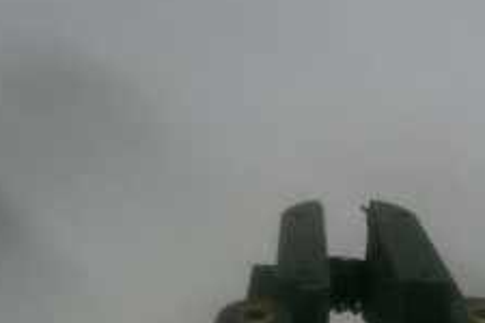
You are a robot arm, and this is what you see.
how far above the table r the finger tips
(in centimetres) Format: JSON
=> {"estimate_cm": 4.0}
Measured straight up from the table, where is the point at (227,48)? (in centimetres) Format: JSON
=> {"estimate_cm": 0.0}
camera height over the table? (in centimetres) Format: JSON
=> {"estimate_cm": 13.6}
